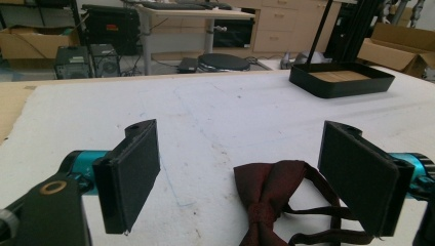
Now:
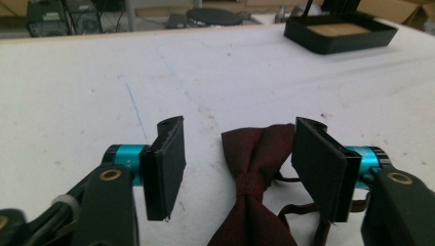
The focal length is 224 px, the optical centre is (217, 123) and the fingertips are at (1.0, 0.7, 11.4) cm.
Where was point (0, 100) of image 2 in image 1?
[40, 133]
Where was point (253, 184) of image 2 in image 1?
[264, 213]
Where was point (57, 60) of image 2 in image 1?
[88, 99]
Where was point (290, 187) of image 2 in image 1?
[299, 219]
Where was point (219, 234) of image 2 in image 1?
out of view
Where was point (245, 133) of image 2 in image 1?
[256, 168]
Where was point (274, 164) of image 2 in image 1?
[283, 196]
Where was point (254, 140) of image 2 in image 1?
[264, 174]
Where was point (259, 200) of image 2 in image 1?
[270, 227]
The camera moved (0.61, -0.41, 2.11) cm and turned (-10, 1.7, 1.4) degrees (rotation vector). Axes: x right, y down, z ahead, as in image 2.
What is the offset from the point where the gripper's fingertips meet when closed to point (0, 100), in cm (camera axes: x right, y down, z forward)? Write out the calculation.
Same point in image 1: (40, 133)
Lens distortion: small
Corrected for the turn = (40, 133) rotated by (10, -1.7, -1.4) degrees = (28, 98)
Parallax in x = 28 - 0 = 28 px
Pixels from centre = 28 - 217 = -189 px
Depth = (focal length * move right - pixels from centre * move ahead) / parallax = (224 * 0.61 - (-189) * 2.11) / 28 = (136.64 - (-398.79)) / 28 = 535.43 / 28 = 19.1 cm
Right of the camera ~ -18.7 cm
Down from the camera ~ -1.9 cm
Offset = (right, down, depth) - fingertips = (-18.7, -1.9, 19.1) - (1.0, 0.7, 11.4) = (-19.7, -2.6, 7.7) cm
Is that point where the fingertips would close? no
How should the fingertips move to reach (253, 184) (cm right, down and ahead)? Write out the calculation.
Same point in image 1: (264, 213)
Lens distortion: small
Corrected for the turn = (264, 213) rotated by (10, -1.7, -1.4) degrees = (256, 169)
Parallax in y = 169 - 184 = -15 px
Pixels from centre = 169 - 123 = 46 px
Depth = (focal length * move down - pixels from centre * move ahead) / parallax = (224 * (-0.41) - 46 * 2.11) / (-15) = (-91.84 - 97.06) / (-15) = -188.9 / (-15) = 12.6 cm
Right of the camera = (x - centre x) * depth / focal length = (253 - 217) * 12.6 / 224 = 2.0 cm
Down from the camera = (y - centre y) * depth / focal length = (184 - 123) * 12.6 / 224 = 3.4 cm
Offset = (right, down, depth) - fingertips = (2.0, 3.4, 12.6) - (1.0, 0.7, 11.4) = (1.0, 2.7, 1.2) cm
Is that point where the fingertips would close? no
